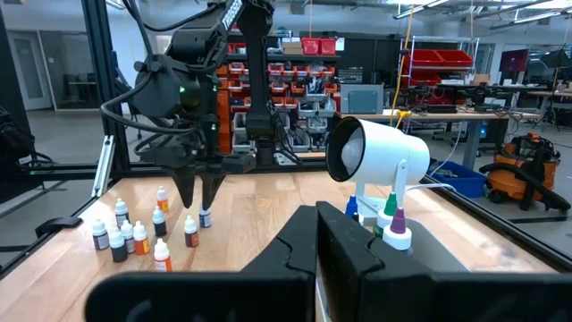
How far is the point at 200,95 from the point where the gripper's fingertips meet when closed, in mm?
350

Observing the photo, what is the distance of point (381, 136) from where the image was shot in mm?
447

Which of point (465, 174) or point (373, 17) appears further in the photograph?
point (373, 17)

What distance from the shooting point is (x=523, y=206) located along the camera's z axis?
2.422m

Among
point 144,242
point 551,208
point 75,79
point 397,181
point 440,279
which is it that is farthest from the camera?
point 75,79

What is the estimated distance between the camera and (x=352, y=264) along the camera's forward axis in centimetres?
6.3

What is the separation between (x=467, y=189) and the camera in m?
2.574

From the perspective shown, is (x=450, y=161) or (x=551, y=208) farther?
(x=450, y=161)

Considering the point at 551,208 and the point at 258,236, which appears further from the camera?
the point at 551,208

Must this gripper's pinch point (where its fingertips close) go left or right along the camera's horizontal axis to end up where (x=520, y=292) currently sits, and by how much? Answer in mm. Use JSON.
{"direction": "right", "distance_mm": 18}

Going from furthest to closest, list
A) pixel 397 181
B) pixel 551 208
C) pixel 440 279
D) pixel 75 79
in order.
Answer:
pixel 75 79 > pixel 551 208 > pixel 397 181 > pixel 440 279

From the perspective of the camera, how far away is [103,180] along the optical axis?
0.627 metres

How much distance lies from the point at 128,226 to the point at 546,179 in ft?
10.276

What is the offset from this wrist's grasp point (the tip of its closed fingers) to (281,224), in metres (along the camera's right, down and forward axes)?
(-0.023, 0.090, 0.395)

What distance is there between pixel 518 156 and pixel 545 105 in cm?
268.9

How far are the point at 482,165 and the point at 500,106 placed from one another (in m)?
0.655

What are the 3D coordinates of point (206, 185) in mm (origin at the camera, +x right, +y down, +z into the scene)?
(-127, 36, 447)

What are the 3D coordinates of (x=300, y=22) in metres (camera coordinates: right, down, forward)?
(0.207, -2.262, 4.660)

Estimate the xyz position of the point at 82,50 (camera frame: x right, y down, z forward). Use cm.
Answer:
(-326.6, -178.0, 454.5)

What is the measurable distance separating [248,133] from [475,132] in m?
2.947

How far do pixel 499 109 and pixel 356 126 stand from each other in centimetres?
325.4

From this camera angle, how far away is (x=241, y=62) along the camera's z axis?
2.290 meters

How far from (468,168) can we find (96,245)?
333.4 centimetres

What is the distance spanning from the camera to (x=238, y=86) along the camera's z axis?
234.3cm

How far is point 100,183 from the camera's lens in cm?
62.2

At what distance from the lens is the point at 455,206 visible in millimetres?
577

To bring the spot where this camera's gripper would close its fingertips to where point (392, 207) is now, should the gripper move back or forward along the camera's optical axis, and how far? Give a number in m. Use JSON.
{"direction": "forward", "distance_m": 0.209}
